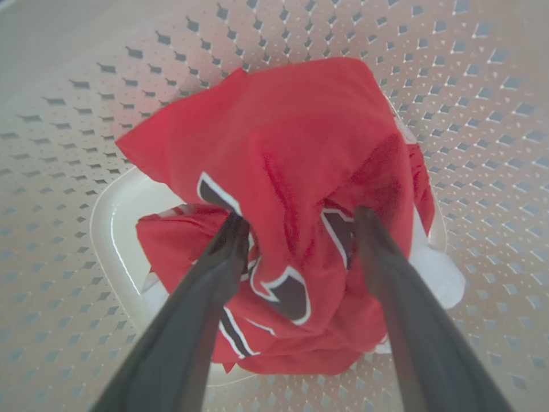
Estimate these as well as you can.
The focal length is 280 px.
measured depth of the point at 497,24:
9 cm
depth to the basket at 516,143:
11 cm
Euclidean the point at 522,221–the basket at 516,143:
4 cm
